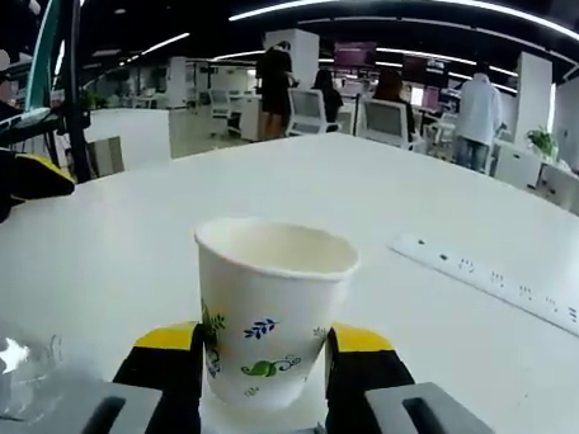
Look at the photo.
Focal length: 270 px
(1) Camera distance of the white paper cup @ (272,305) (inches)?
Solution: 3.2 inches
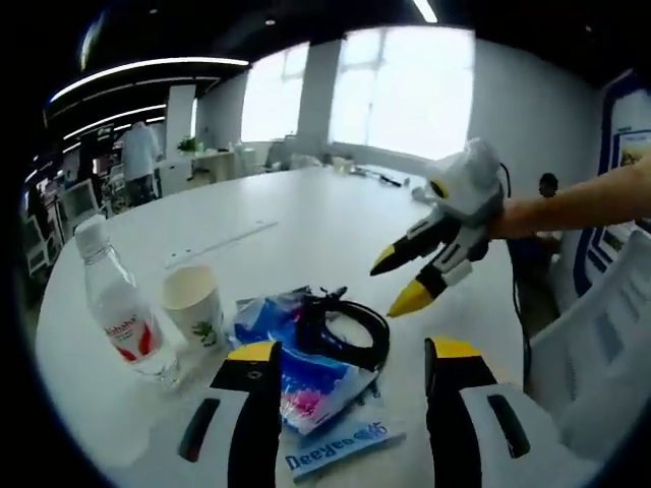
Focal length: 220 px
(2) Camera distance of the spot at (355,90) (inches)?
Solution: 85.9 inches
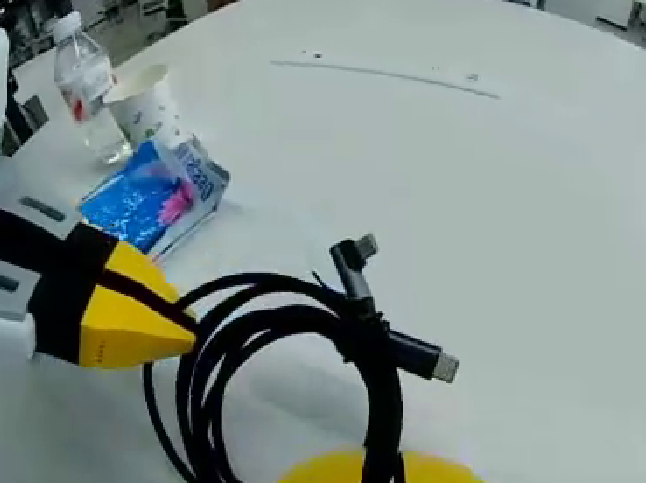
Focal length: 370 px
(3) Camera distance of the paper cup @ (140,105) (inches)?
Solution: 11.1 inches
